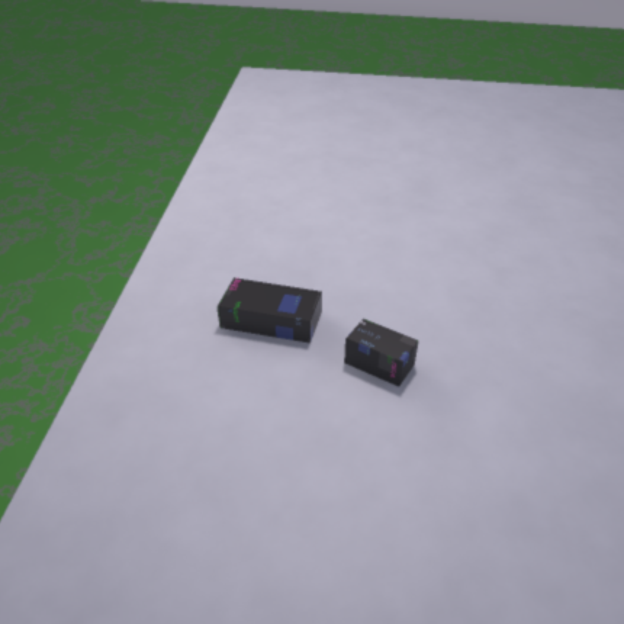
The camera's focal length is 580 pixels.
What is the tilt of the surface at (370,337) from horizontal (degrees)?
0

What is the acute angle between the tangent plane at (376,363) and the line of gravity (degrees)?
0

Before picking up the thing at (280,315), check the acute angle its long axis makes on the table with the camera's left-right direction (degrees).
14

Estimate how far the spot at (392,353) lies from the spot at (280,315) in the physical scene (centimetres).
12.3

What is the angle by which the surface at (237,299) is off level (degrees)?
0

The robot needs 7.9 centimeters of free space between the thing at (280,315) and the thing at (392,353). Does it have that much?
no

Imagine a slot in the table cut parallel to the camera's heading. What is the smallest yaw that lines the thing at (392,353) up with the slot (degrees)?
57

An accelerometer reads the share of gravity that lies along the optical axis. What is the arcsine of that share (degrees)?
40

